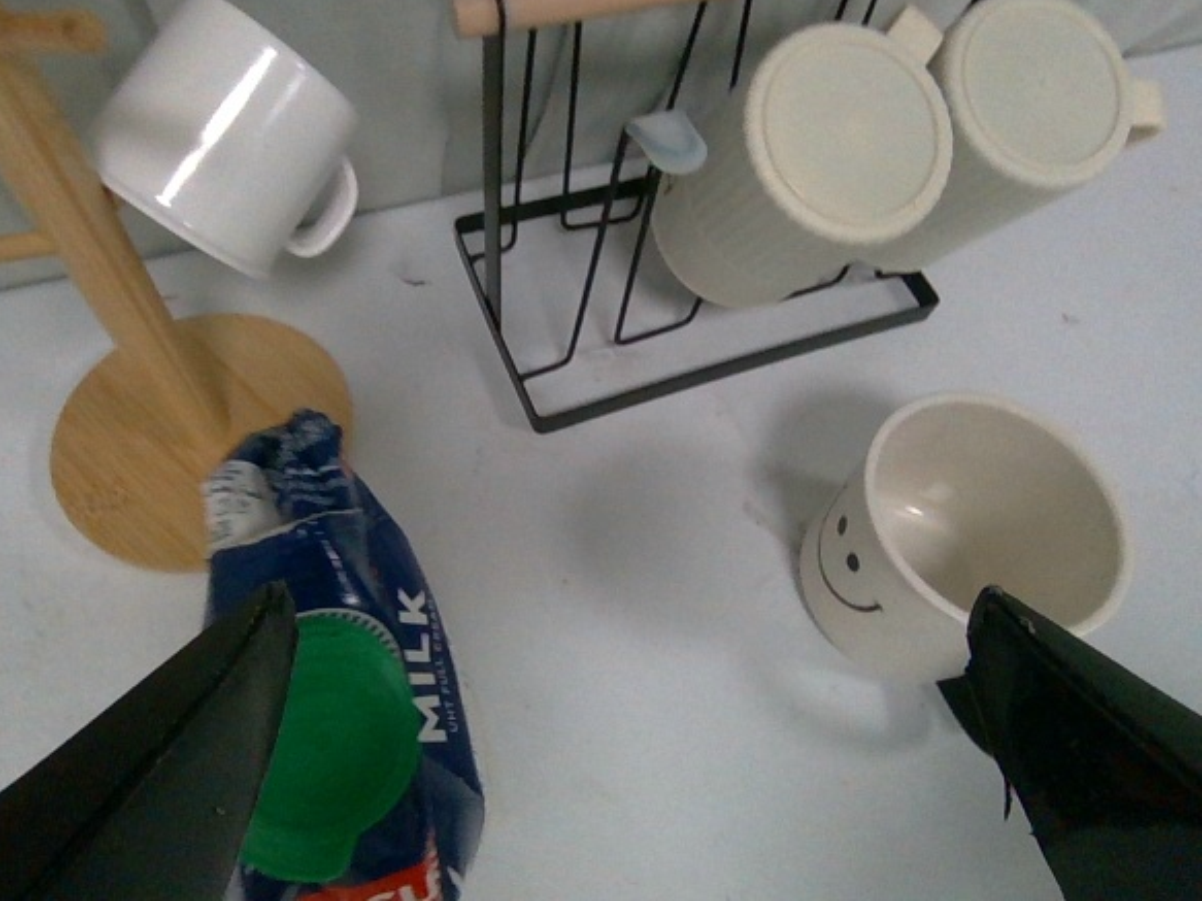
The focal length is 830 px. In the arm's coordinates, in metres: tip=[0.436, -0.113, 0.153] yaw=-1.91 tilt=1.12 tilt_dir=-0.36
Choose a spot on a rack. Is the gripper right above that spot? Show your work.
Rack: pixel (598, 339)
Where the gripper would land: (525, 844)
Offset right in the image ~ 0.031 m
Offset up in the image ~ 0.223 m
Image right, in the arm's axes = (cos(yaw), sin(yaw)) = (cos(-1.91), sin(-1.91)) = (-0.333, -0.943)
Image up, in the arm's axes = (-sin(yaw), cos(yaw)) = (0.943, -0.333)
Move = offset right * image right + offset up * image up = 0.031 * (-0.333, -0.943) + 0.223 * (0.943, -0.333) = (0.200, -0.103) m
New position = tip + move = (0.436, -0.113) + (0.200, -0.103) = (0.636, -0.216) m
Length of the move = sqrt(0.200**2 + (-0.103)**2) = 0.225 m
Lined up (within 0.02 m)? 0.225 >= 0.02, so no
